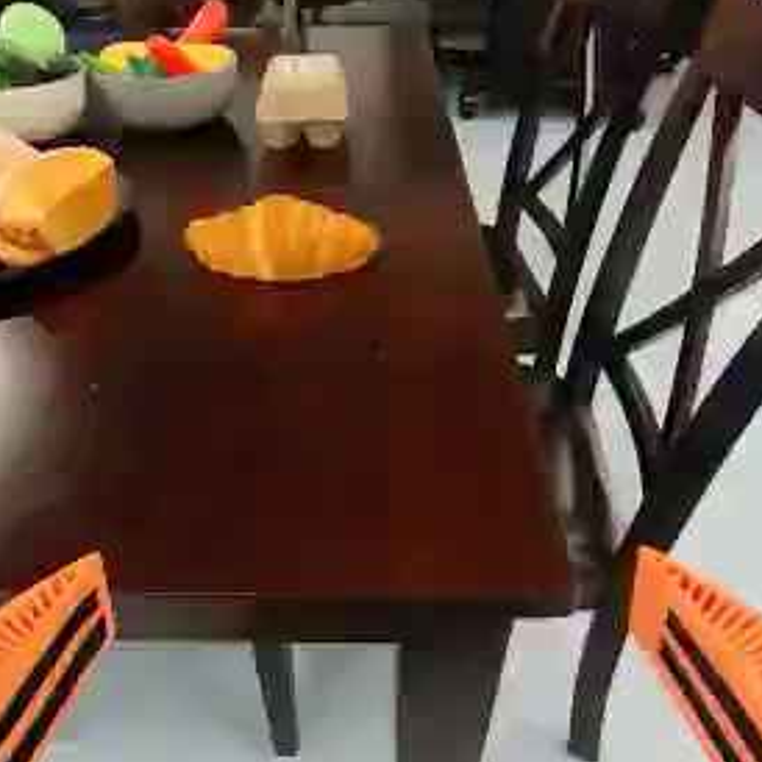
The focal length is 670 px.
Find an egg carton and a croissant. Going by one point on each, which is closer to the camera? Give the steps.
Egg carton: at (304, 98), depth ≈ 68.7 cm
Croissant: at (285, 243), depth ≈ 48.2 cm
Compare the depths: 48.2 < 68.7
Closer to the camera: croissant
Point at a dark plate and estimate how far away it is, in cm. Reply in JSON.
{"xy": [57, 262], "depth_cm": 50.7}
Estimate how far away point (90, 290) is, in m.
0.492
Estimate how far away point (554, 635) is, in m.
1.037
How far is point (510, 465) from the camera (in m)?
0.347
